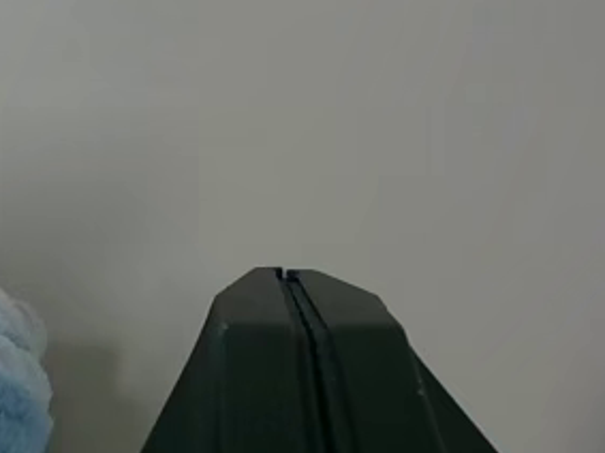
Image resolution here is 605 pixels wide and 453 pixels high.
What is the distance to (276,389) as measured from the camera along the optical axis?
0.068 m

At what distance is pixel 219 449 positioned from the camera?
0.207 ft

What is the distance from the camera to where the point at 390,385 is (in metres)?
0.070

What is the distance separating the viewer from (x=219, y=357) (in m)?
0.071

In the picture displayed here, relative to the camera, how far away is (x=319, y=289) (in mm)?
84

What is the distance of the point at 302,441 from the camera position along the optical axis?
6.5cm

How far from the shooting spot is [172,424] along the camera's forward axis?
0.225ft
